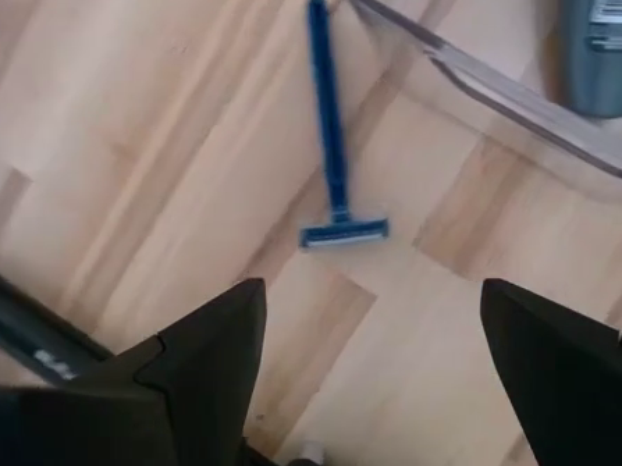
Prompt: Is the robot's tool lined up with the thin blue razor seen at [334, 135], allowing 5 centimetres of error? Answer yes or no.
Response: Yes.

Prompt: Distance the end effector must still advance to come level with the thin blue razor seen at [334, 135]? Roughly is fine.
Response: Approximately 11 centimetres.

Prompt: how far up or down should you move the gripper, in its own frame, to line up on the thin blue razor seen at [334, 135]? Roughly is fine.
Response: 2 centimetres up.

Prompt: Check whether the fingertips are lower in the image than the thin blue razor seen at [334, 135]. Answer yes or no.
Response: Yes.

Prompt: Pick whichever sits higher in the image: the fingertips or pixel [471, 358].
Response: The fingertips.

